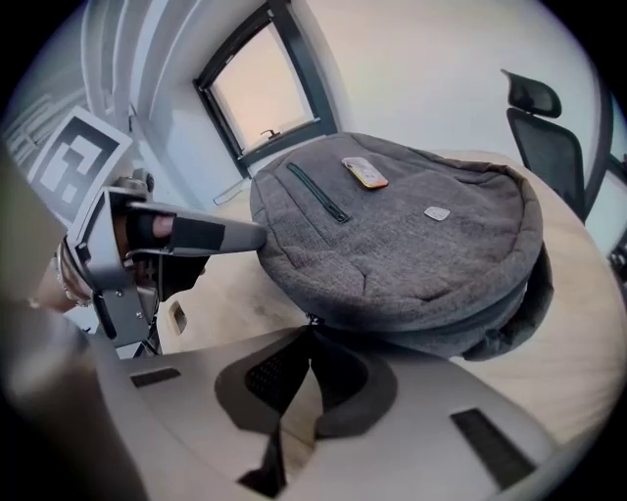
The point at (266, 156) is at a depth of 38.1in.
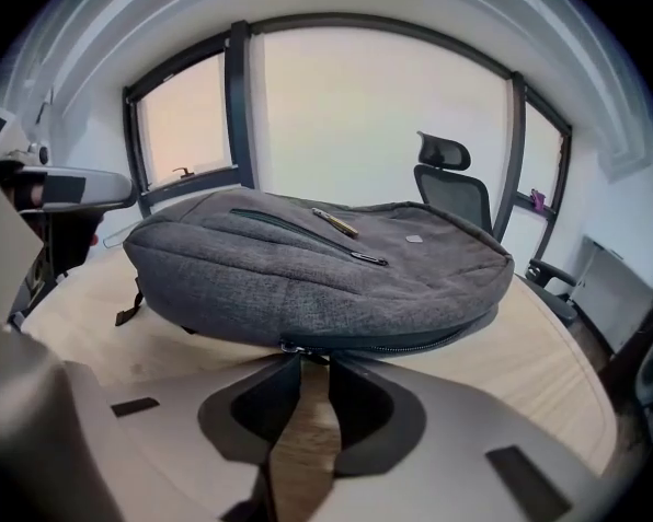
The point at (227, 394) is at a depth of 1.8in.
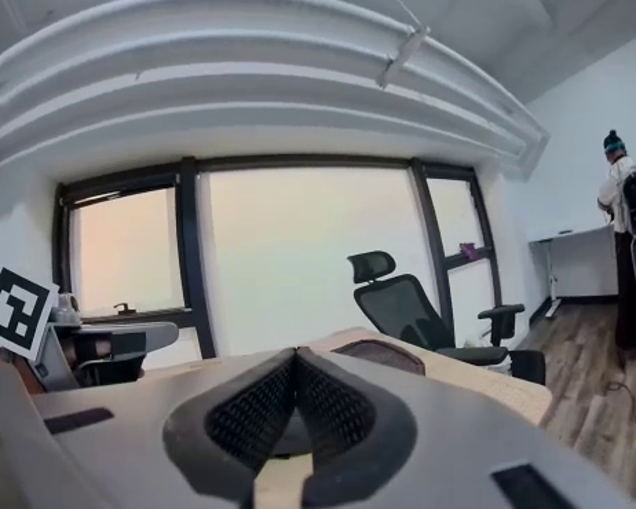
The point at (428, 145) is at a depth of 52.0in.
